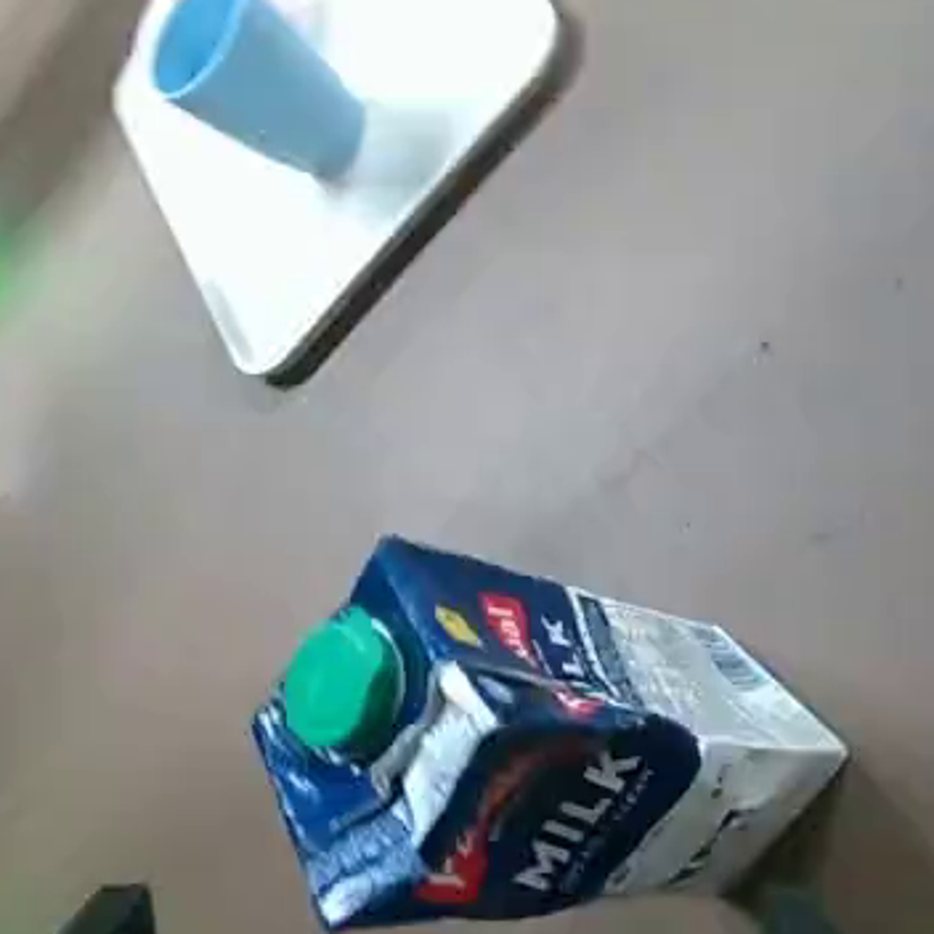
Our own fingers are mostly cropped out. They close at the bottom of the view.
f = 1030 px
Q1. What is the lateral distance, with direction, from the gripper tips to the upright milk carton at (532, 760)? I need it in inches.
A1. Right 0.4 inches.

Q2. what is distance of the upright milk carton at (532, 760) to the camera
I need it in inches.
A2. 9.1 inches.

